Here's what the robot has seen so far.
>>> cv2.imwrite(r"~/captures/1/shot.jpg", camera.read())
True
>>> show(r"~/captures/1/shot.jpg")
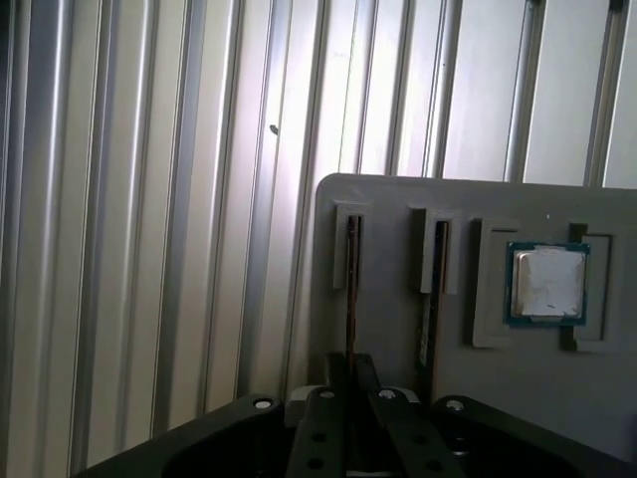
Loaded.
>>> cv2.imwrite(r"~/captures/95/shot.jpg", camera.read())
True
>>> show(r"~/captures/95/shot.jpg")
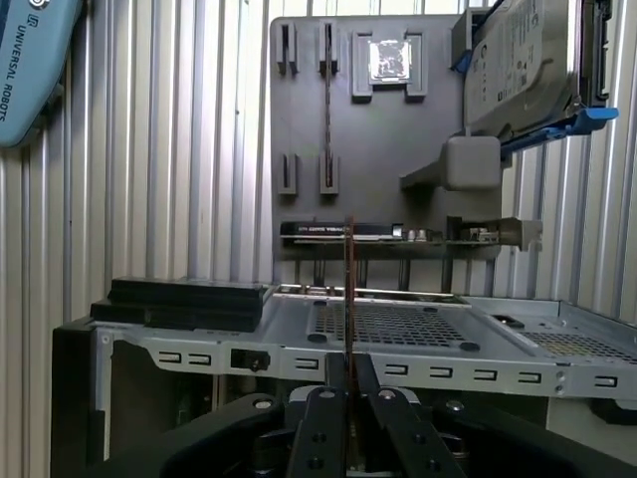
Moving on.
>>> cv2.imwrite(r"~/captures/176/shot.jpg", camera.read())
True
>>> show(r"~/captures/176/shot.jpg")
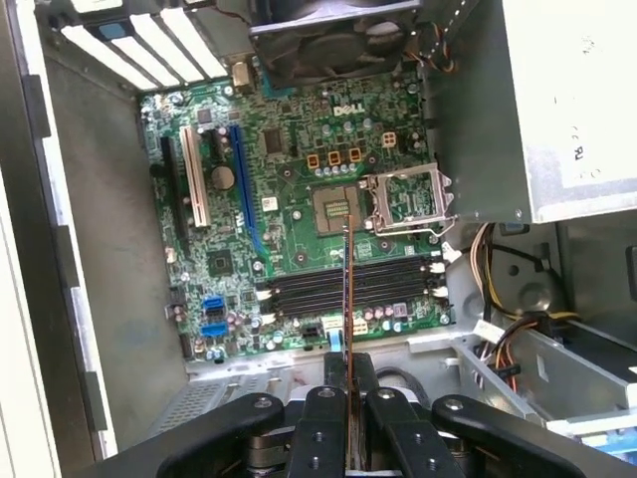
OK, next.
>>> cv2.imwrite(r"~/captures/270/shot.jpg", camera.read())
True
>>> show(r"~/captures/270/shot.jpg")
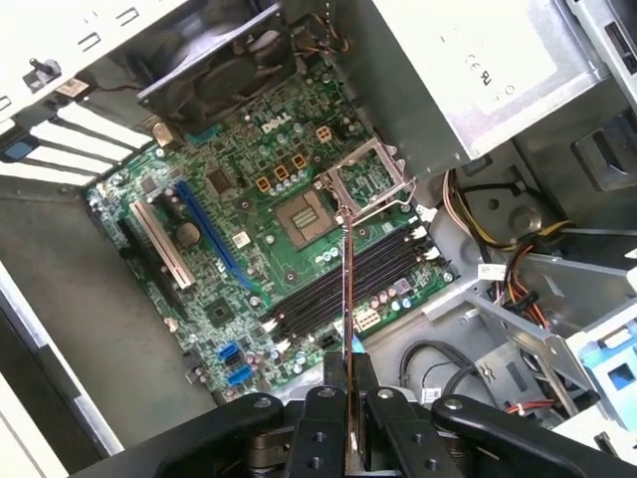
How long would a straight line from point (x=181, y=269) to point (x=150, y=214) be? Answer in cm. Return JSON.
{"answer_cm": 5.6}
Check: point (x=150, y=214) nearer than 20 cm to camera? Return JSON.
{"answer": false}
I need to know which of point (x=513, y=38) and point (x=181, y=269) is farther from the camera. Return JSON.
{"answer": "point (x=181, y=269)"}
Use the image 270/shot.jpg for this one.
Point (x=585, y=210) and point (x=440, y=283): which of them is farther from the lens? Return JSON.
{"answer": "point (x=440, y=283)"}
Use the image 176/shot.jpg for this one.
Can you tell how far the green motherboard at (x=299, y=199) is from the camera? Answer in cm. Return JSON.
{"answer_cm": 34.6}
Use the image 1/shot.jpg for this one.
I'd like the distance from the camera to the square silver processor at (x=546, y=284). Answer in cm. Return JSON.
{"answer_cm": 17.2}
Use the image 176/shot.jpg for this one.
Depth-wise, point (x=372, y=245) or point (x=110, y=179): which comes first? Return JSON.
{"answer": "point (x=110, y=179)"}
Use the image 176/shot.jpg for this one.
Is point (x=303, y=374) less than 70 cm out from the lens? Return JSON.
{"answer": true}
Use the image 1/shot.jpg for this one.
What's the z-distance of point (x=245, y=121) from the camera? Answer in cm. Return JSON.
{"answer_cm": 18.5}
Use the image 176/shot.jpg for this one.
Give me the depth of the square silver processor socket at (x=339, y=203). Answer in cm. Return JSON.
{"answer_cm": 34.4}
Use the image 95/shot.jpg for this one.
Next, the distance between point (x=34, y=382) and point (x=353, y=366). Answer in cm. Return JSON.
{"answer_cm": 37.2}
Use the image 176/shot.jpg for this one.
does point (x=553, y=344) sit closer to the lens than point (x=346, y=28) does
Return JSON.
{"answer": false}
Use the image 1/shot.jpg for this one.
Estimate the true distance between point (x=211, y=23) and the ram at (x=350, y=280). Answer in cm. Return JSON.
{"answer_cm": 13.6}
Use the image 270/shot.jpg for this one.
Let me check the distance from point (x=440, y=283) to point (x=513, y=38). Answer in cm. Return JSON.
{"answer_cm": 20.6}
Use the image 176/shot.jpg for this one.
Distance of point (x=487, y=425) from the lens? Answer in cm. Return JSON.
{"answer_cm": 9.6}
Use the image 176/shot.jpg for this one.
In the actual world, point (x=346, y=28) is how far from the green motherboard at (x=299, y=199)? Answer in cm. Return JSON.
{"answer_cm": 15.8}
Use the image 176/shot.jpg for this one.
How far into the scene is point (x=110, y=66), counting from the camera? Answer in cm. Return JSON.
{"answer_cm": 28.8}
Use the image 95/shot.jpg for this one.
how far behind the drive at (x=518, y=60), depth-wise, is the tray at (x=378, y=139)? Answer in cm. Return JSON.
{"answer_cm": 9.7}
